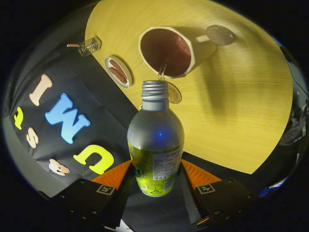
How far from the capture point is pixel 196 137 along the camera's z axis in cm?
43.8

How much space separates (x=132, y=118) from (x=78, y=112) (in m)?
0.415

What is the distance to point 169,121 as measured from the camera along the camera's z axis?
9.4 centimetres

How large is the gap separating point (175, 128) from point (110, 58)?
17.39 inches

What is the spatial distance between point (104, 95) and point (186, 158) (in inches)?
36.39

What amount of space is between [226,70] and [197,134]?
12.80 inches

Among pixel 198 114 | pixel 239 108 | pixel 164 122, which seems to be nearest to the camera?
pixel 164 122

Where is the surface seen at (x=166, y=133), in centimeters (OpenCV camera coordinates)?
(1.0, 1.7, 8.8)

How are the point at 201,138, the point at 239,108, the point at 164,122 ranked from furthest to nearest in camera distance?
the point at 201,138, the point at 239,108, the point at 164,122

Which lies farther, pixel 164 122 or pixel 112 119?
pixel 112 119

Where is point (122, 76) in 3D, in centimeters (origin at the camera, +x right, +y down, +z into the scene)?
(-14.9, -21.4, 45.0)

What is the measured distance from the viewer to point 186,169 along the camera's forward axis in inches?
4.18

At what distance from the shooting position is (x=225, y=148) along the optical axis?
33.8 centimetres

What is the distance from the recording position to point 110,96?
2.312 ft

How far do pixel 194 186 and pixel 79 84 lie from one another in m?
0.857

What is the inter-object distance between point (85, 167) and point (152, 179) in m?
0.891

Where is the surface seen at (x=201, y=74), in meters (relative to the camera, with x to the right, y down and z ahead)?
(0.101, -0.105, 0.201)

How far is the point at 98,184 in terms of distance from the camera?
65 mm

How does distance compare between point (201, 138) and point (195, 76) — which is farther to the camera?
point (201, 138)

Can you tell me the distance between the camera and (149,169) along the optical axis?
0.096 m

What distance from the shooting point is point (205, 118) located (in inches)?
11.88

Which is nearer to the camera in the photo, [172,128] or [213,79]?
[172,128]

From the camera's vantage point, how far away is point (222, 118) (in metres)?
0.248
